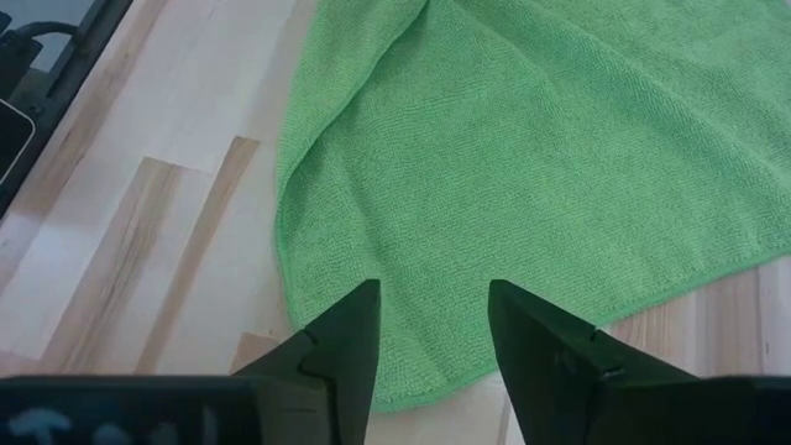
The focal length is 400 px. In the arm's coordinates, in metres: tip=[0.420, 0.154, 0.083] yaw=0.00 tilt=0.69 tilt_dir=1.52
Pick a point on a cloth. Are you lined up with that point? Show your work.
Cloth: pixel (534, 142)
Where the gripper would land if lowered vertically: (409, 323)
Offset right in the image ~ 0.074 m
Offset up in the image ~ 0.103 m
Image right, in the arm's axes = (cos(yaw), sin(yaw)) = (cos(0.00), sin(0.00)) = (1.000, 0.000)
Image up, in the arm's axes = (-sin(yaw), cos(yaw)) = (0.000, 1.000)
Move = offset right * image right + offset up * image up = 0.074 * (1.000, 0.000) + 0.103 * (0.000, 1.000) = (0.074, 0.103) m
Goal = tip + move = (0.420, 0.154) + (0.074, 0.103) = (0.494, 0.257) m
Distance to move = sqrt(0.074**2 + 0.103**2) = 0.127 m
Lined up (within 0.02 m)? 0.127 >= 0.02, so no
